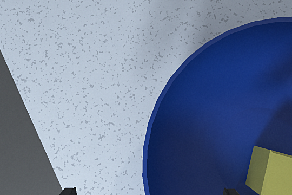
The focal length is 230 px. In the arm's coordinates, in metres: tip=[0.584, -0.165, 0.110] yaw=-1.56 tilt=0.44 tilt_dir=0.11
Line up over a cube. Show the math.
Cube: at (279, 173)
Going straight down, the gripper lands at: (150, 187)
Gap right in the image ~ 0.091 m
Gap up in the image ~ 0.007 m
Image right, in the arm's axes = (cos(yaw), sin(yaw)) = (cos(-1.56), sin(-1.56)) = (0.011, -1.000)
Image up, in the arm's axes = (-sin(yaw), cos(yaw)) = (1.000, 0.011)
Move = gap right * image right + gap up * image up = 0.091 * (0.011, -1.000) + 0.007 * (1.000, 0.011) = (0.008, -0.091) m
Goal = tip + move = (0.584, -0.165) + (0.008, -0.091) = (0.592, -0.256) m
Distance to move = sqrt(0.008**2 + (-0.091)**2) = 0.091 m
Lined up already (within 0.02 m)? 0.091 >= 0.02, so no
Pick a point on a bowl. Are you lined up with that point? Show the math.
Bowl: at (238, 109)
Going straight down, the gripper lands at: (150, 187)
Gap right in the image ~ 0.075 m
Gap up in the image ~ 0.054 m
Image right, in the arm's axes = (cos(yaw), sin(yaw)) = (cos(-1.56), sin(-1.56)) = (0.011, -1.000)
Image up, in the arm's axes = (-sin(yaw), cos(yaw)) = (1.000, 0.011)
Move = gap right * image right + gap up * image up = 0.075 * (0.011, -1.000) + 0.054 * (1.000, 0.011) = (0.055, -0.074) m
Goal = tip + move = (0.584, -0.165) + (0.055, -0.074) = (0.639, -0.239) m
Distance to move = sqrt(0.055**2 + (-0.074)**2) = 0.092 m
Lined up (within 0.02 m)? 0.092 >= 0.02, so no
